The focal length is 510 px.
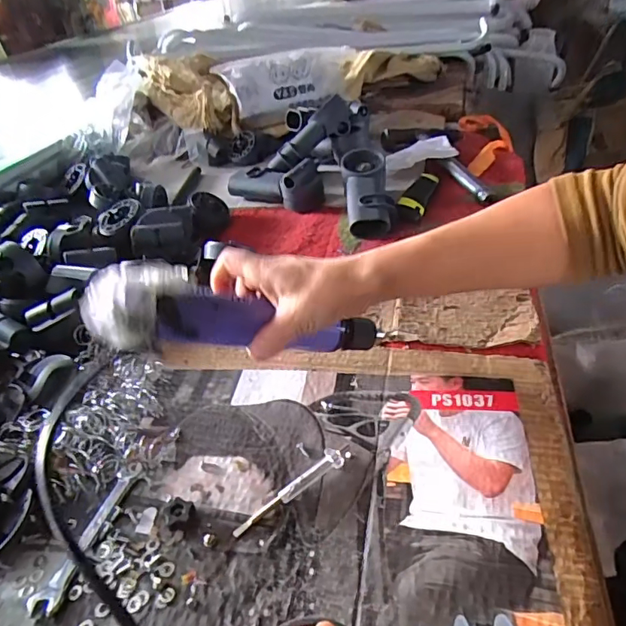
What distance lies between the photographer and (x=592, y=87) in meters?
2.22

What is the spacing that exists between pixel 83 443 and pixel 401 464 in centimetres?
26.2

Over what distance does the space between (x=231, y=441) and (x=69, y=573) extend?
145 millimetres

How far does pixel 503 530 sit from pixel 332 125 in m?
0.67

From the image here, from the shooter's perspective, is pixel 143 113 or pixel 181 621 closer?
pixel 181 621

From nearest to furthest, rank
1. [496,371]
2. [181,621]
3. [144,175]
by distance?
[181,621]
[496,371]
[144,175]

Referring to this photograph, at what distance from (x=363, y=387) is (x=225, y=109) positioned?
73.1 centimetres

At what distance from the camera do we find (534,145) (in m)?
2.38

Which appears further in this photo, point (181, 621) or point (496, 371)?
point (496, 371)

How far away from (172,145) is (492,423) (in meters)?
0.85

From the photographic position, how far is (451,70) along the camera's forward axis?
1.25m

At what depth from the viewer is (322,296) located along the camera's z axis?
14.38 inches

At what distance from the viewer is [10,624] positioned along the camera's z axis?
1.073ft

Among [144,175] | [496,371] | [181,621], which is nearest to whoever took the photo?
[181,621]

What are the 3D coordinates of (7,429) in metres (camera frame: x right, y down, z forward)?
(-0.271, 0.103, 0.449)

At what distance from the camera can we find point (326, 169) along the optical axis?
35.29 inches

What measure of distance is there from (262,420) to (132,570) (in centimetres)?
15.0

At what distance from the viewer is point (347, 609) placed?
0.32 m

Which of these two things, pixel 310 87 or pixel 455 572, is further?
pixel 310 87

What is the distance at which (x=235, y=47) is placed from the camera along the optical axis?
1148mm

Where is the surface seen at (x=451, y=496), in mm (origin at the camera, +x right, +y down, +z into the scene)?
(101, 133, 367)

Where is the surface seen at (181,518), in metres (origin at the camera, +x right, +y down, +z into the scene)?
(-0.094, 0.148, 0.364)

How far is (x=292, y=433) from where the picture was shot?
0.43 m
